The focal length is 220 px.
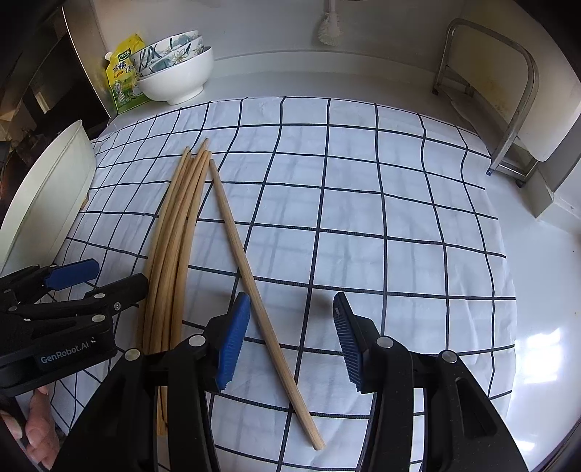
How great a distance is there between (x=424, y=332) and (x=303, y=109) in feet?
0.714

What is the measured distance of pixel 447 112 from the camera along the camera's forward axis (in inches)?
9.30

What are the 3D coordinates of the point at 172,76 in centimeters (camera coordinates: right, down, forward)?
(-17.2, -24.6, 21.4)

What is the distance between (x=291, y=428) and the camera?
0.097 metres

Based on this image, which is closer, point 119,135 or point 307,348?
point 307,348

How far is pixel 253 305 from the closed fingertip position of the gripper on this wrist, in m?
0.025

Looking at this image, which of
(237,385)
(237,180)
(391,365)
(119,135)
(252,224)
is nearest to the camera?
(391,365)

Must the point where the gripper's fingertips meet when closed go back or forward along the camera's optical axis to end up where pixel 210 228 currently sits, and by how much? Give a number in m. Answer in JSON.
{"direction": "forward", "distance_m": 0.030}

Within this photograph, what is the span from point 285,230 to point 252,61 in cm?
35.6

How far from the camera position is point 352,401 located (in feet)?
0.334

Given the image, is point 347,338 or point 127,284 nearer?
point 347,338

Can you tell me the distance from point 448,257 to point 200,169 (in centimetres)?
21.7

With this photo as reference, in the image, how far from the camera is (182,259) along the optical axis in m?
0.143

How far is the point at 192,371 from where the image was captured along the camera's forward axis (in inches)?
2.37

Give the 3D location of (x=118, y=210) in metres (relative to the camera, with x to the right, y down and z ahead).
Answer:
(-0.181, -0.039, 0.178)

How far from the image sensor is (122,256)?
0.153m

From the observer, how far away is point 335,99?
18.6cm

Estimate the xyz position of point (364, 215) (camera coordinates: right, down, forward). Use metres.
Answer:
(0.052, -0.024, 0.155)

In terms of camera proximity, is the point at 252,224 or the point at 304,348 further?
the point at 252,224

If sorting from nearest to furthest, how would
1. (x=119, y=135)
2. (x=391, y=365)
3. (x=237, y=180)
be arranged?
1. (x=391, y=365)
2. (x=237, y=180)
3. (x=119, y=135)

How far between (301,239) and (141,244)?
13.5 centimetres

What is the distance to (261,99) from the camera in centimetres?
19.8

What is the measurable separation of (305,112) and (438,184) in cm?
14.4

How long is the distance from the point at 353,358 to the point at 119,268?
18.9cm

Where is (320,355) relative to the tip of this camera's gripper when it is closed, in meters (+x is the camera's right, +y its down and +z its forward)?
(0.015, 0.026, -0.013)

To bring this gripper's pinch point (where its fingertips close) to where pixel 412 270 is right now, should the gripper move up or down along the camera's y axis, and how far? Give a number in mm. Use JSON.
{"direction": "up", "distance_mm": 21}

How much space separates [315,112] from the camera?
0.619 feet
